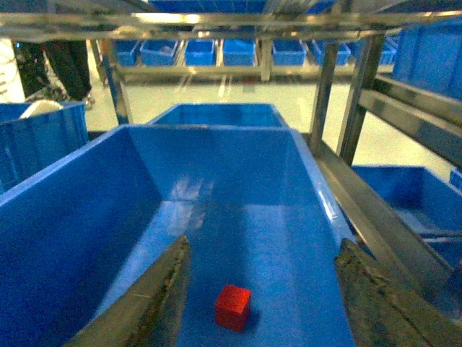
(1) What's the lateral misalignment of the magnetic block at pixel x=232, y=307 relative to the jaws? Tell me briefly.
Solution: Should be 0.02 m left.
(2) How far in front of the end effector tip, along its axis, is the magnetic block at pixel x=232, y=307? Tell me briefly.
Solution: Something like 0.14 m.
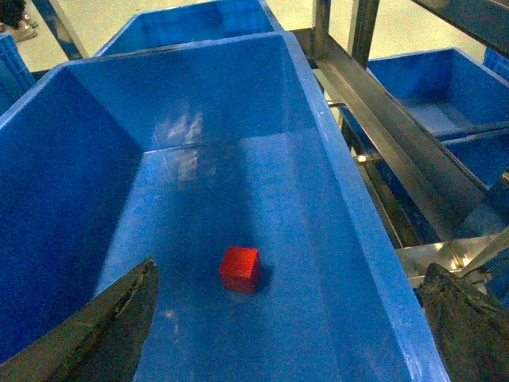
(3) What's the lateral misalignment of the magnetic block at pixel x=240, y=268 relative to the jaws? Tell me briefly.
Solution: Should be 0.03 m left.
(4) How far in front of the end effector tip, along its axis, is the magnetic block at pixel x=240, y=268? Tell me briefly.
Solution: Something like 0.17 m.
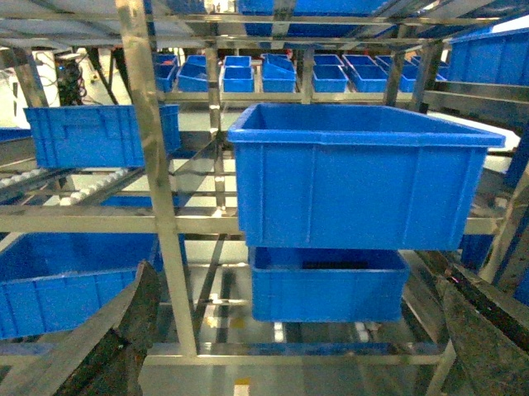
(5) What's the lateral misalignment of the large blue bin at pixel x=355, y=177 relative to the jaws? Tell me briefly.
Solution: Should be 0.10 m right.
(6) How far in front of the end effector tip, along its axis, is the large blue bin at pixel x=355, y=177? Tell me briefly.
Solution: Something like 0.32 m.
